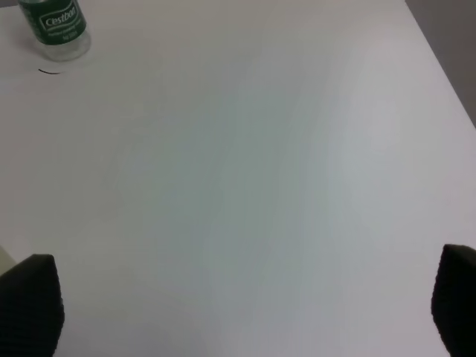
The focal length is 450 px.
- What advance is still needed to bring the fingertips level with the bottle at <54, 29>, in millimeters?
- The bottle at <54, 29>: 386 mm.
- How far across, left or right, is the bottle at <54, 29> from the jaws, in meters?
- Approximately 0.176 m left.
